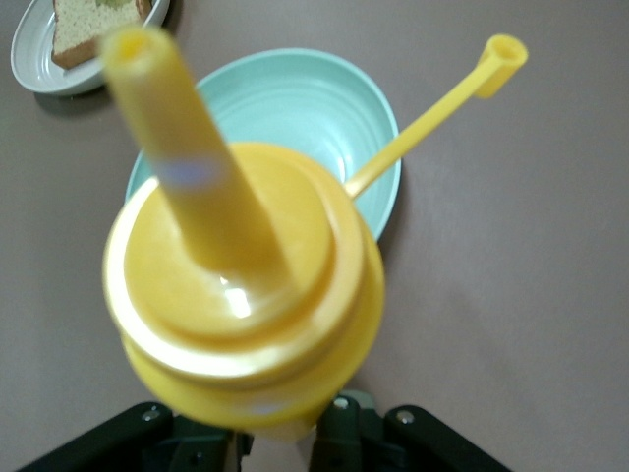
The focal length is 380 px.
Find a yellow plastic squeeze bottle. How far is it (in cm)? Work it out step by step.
Pixel: (243, 265)
Edges: (121, 335), (282, 147)
Size in pixels = sqrt((282 - 121)^2 + (335 - 147)^2) = 248 px
Physical size: about 4.7 cm
Depth = focal length * physical size / size in pixels = 380 * 4.7 / 248 = 7.2 cm
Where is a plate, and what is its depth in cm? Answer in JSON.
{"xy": [37, 74], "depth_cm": 39.8}
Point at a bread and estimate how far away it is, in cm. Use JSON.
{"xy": [82, 20], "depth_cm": 37.9}
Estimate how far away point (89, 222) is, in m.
0.321
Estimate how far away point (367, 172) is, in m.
0.131
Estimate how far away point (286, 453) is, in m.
0.211
